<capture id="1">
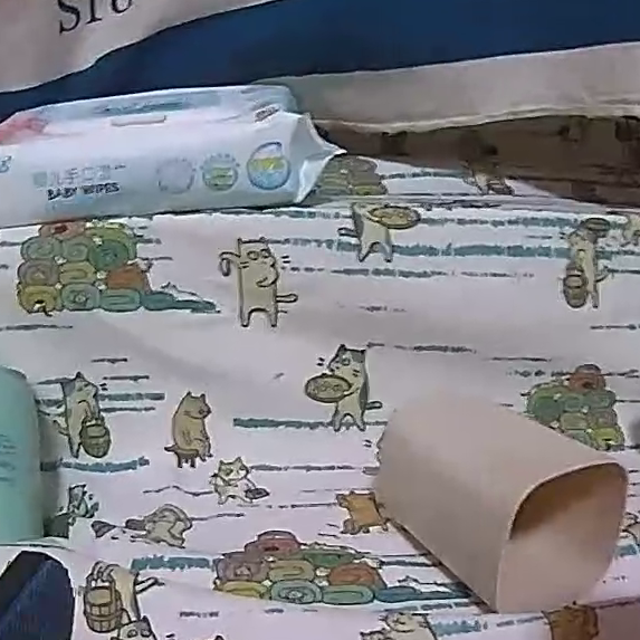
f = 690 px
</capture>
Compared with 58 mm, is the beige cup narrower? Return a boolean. False
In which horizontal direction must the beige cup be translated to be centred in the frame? Left.
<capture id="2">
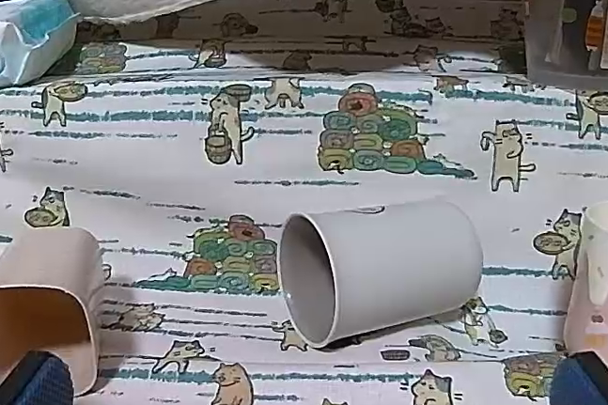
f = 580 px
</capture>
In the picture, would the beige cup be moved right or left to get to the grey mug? Right.
